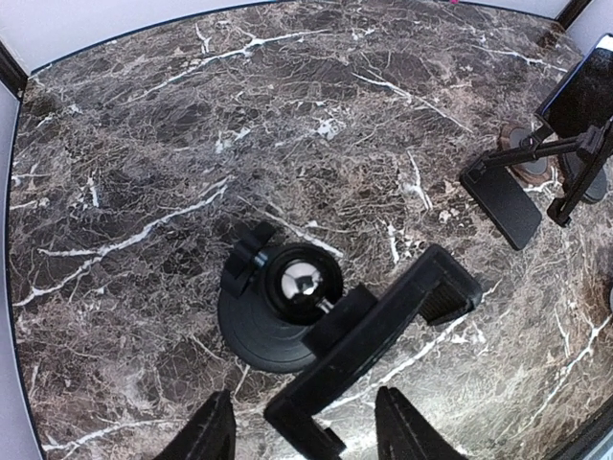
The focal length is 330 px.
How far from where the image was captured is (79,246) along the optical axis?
291 mm

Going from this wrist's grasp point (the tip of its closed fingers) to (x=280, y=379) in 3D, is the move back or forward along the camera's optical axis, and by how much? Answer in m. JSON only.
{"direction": "forward", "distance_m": 0.182}

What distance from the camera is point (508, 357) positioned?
29.1 cm

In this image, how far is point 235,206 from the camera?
316 millimetres

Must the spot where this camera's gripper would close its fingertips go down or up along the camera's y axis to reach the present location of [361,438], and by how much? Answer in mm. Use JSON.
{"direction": "down", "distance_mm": 139}

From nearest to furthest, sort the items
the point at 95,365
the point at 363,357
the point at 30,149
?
the point at 363,357, the point at 95,365, the point at 30,149

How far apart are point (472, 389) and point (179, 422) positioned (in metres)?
0.291

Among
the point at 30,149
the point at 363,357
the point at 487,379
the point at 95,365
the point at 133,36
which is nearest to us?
the point at 363,357

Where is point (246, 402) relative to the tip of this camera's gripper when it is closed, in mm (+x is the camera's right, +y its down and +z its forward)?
(-49, 99, 173)

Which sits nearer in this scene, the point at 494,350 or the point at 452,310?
the point at 452,310

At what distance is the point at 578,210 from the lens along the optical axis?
35.4cm

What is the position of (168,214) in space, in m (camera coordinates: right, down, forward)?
(-0.129, -0.017, 0.308)

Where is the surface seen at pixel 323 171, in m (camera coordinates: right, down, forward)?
(0.025, -0.062, 0.333)

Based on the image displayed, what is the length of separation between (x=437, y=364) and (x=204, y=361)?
8.74 inches

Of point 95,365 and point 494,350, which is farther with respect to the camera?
point 494,350

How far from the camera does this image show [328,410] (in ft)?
0.878

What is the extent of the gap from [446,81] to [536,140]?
14.8 cm

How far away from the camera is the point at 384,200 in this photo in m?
0.329

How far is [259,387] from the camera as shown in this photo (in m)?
0.271

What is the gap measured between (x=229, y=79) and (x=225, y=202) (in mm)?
160

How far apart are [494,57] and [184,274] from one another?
55.4 centimetres

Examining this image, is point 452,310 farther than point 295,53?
No

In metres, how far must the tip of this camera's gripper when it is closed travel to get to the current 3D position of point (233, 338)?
0.187

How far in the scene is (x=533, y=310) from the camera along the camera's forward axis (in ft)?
1.011

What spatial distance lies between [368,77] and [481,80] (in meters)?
0.187

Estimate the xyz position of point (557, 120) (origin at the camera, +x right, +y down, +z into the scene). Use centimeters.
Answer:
(31.1, -13.3, 29.3)

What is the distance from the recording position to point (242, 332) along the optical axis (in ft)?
0.876
